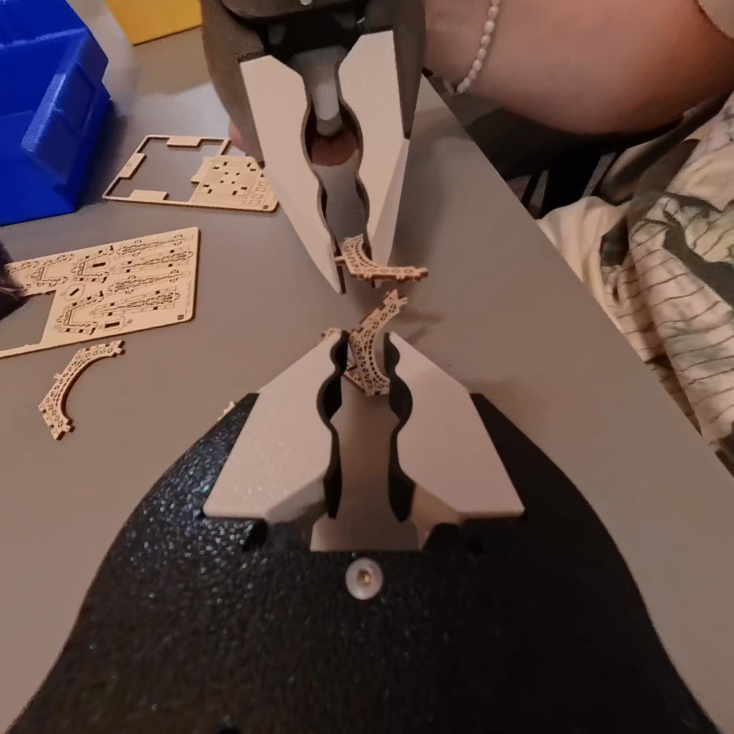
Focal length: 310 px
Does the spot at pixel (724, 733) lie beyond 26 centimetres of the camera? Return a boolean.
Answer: False
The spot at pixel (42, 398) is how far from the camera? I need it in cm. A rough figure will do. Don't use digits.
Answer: Twenty centimetres
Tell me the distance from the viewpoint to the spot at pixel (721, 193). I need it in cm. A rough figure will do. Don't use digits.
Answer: Seventeen centimetres
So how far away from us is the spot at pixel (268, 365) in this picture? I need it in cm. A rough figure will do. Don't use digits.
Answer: Twenty centimetres
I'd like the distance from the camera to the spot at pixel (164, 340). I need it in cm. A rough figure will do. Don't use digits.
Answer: Twenty-one centimetres
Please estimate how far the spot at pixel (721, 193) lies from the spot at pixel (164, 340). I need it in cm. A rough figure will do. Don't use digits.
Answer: Thirty-four centimetres
